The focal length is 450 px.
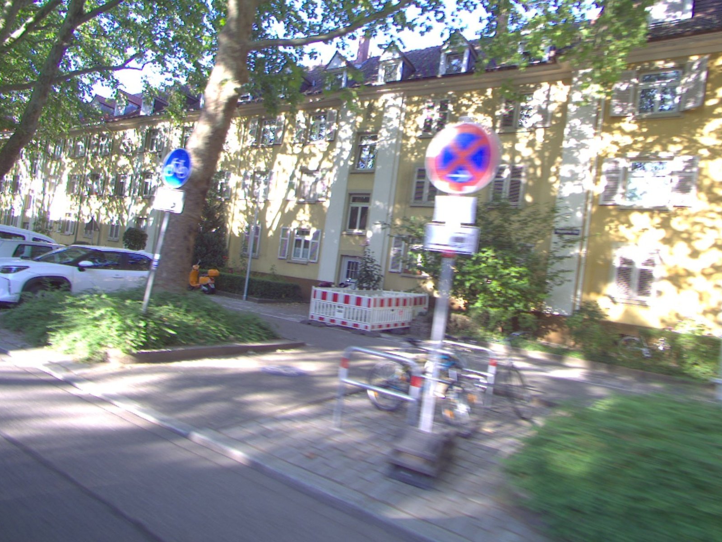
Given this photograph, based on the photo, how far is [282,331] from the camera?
11133 millimetres

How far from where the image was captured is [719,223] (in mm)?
12968

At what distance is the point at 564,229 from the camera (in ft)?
44.2

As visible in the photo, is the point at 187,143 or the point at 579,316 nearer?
the point at 187,143

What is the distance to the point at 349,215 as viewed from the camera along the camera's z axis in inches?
835

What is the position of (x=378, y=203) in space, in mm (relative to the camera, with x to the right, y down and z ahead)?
(803, -2928, 20068)

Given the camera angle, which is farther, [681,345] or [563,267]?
[563,267]

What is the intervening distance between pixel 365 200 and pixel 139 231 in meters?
13.7

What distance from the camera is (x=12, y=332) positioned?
292 inches

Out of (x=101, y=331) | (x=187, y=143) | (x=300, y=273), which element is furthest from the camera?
(x=300, y=273)

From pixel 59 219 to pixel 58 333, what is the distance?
3592cm

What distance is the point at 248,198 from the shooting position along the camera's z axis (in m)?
25.0

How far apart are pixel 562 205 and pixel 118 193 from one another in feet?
98.5

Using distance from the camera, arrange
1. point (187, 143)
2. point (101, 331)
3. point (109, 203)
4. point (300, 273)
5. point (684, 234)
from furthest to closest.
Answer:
point (109, 203) → point (300, 273) → point (684, 234) → point (187, 143) → point (101, 331)

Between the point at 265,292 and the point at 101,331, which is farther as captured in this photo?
the point at 265,292

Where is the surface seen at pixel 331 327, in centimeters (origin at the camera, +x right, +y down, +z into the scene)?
(-91, 172, 1397)

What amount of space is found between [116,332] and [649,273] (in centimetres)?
1467

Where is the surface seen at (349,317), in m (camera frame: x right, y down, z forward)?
(-0.37, 1.55, 15.23)

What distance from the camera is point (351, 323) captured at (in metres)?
12.8

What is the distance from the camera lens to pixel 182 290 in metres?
8.64

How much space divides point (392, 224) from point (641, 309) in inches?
397

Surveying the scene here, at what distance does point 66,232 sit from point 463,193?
1593 inches

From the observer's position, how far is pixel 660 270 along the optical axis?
44.7 ft
